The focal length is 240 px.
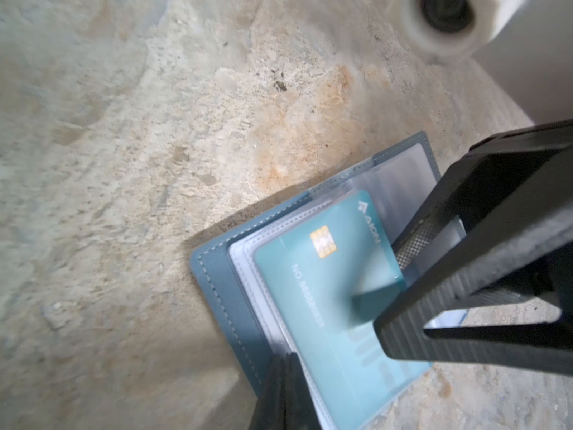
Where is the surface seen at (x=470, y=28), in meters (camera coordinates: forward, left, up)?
(0.078, -0.056, 0.053)

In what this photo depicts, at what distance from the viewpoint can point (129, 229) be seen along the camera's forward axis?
0.273 ft

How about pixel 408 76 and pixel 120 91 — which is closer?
pixel 120 91

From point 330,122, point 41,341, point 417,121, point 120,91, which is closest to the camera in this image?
point 41,341

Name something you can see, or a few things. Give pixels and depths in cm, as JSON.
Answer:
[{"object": "gold chip", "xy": [323, 242], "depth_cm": 9.8}]

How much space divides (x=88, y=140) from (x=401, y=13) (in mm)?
114

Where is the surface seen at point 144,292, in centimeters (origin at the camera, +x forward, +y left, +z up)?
(8.2, 5.0, -2.5)

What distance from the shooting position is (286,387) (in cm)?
7.1

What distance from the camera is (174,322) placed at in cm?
8.4

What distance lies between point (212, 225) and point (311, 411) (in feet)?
0.22

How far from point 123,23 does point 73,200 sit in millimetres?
66

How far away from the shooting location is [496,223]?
0.241 feet

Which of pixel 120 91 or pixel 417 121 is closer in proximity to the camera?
pixel 120 91

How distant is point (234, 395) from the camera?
89mm

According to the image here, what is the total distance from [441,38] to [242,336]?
4.78 inches

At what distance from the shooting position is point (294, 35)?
0.13 metres

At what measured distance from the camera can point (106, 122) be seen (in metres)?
0.09

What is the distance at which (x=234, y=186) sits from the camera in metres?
0.10
